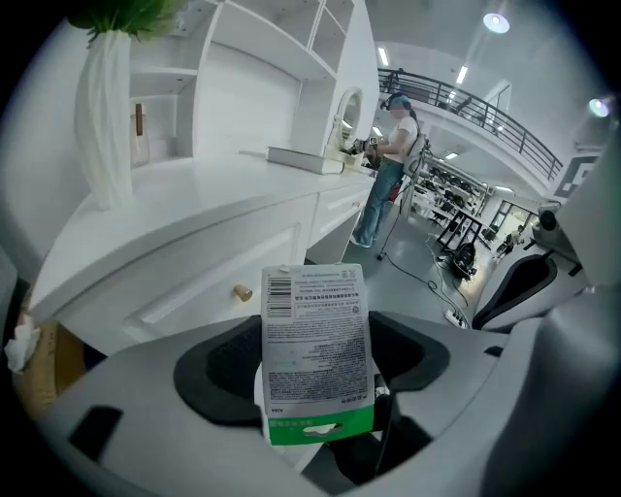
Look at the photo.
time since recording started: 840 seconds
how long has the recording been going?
it's been going for 840 seconds.
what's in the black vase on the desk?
the vase is white, with greenery in it
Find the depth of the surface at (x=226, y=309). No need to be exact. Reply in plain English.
In camera coordinates, the surface at (x=226, y=309) has a depth of 21 cm.
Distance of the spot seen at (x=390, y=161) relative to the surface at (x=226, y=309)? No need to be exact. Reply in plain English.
Between the surface at (x=226, y=309) and the spot seen at (x=390, y=161), the distance is 151 cm.
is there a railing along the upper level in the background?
yes, there is
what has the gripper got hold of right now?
it's holding a flat package with a barcode and a green strip at one end.
